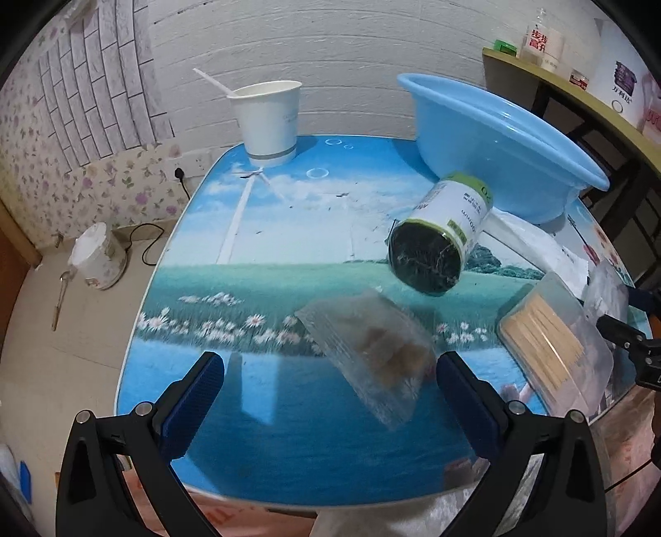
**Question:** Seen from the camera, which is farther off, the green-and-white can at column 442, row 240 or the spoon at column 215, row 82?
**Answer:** spoon

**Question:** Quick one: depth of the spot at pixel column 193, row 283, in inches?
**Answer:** 6.1

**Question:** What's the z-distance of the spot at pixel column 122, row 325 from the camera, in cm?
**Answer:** 69.5

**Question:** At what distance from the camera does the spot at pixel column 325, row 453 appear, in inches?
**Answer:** 3.9

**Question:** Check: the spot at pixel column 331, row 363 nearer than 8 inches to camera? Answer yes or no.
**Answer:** Yes

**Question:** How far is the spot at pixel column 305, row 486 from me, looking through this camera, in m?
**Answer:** 0.089

